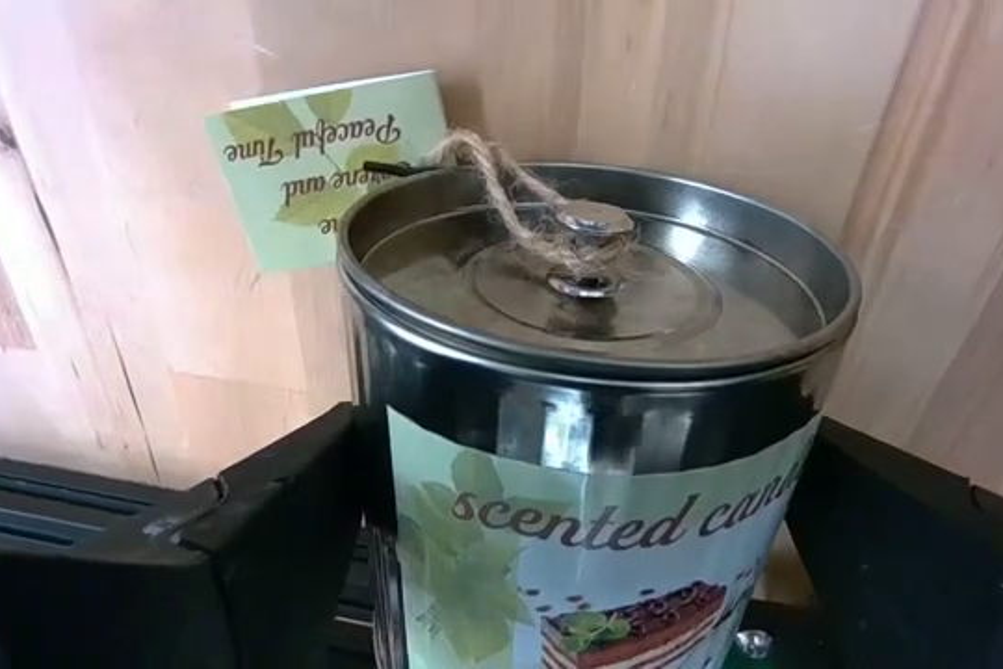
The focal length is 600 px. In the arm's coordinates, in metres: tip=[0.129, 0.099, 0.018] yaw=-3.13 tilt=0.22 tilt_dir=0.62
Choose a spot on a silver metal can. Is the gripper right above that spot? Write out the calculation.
Silver metal can: at (587, 409)
Going straight down, the gripper lands at: (576, 445)
Offset right in the image ≈ 0.003 m
Offset up in the image ≈ 0.029 m
Image right, in the arm's axes = (cos(yaw), sin(yaw)) = (cos(-3.13), sin(-3.13)) = (-1.000, -0.012)
Image up, in the arm's axes = (-sin(yaw), cos(yaw)) = (0.012, -1.000)
Move = offset right × image right + offset up × image up = 0.003 × (-1.000, -0.012) + 0.029 × (0.012, -1.000) = (-0.003, -0.029) m
Goal = tip + move = (0.129, 0.099) + (-0.003, -0.029) = (0.126, 0.070) m
Length of the move = √((-0.003)² + (-0.029)²) = 0.029 m
Lined up (within 0.02 m)? 0.029 ≥ 0.02, so no
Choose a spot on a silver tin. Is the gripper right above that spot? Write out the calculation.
Silver tin: at (671, 372)
Going straight down, the gripper lands at: (576, 445)
Offset right in the image ≈ 0.012 m
Offset up in the image ≈ 0.034 m
Image right, in the arm's axes = (cos(yaw), sin(yaw)) = (cos(-3.13), sin(-3.13)) = (-1.000, -0.012)
Image up, in the arm's axes = (-sin(yaw), cos(yaw)) = (0.012, -1.000)
Move = offset right × image right + offset up × image up = 0.012 × (-1.000, -0.012) + 0.034 × (0.012, -1.000) = (-0.012, -0.034) m
Goal = tip + move = (0.129, 0.099) + (-0.012, -0.034) = (0.117, 0.065) m
Length of the move = √((-0.012)² + (-0.034)²) = 0.036 m
Lined up (within 0.02 m)? 0.036 ≥ 0.02, so no
